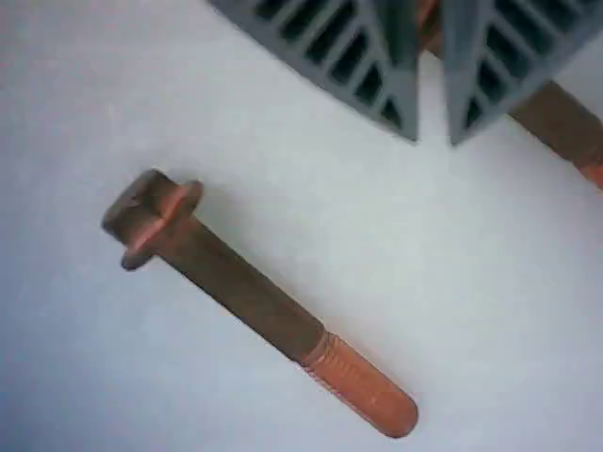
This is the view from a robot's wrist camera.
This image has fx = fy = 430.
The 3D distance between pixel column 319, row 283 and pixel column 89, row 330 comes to 91 mm.
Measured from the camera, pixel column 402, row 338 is 167 mm away.
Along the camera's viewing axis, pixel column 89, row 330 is 165 mm out.
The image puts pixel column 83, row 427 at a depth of 153 mm.
